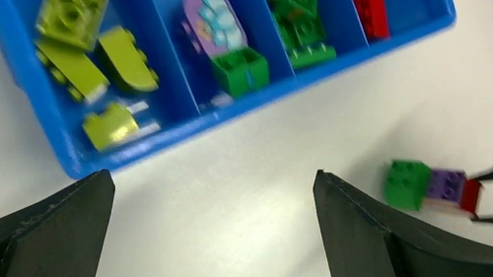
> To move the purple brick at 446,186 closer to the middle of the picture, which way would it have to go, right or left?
left
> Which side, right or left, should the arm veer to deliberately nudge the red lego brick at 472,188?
right
